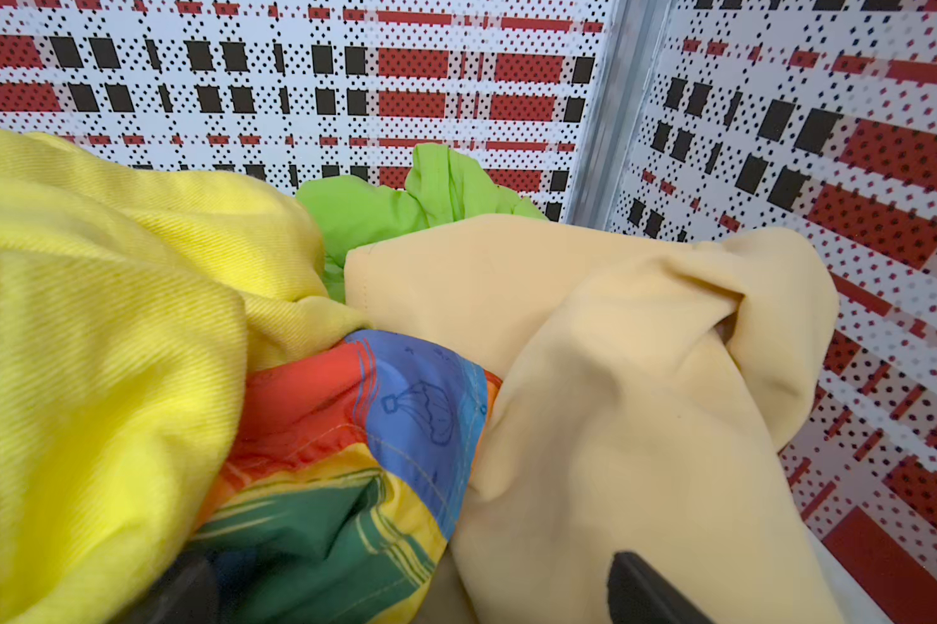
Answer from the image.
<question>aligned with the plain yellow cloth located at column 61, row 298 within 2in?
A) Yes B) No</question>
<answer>B</answer>
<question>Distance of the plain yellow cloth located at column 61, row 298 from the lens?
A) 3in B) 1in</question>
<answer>A</answer>
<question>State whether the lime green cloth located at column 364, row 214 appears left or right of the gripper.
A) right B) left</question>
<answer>B</answer>
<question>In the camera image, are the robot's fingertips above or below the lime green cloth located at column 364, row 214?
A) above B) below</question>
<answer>B</answer>
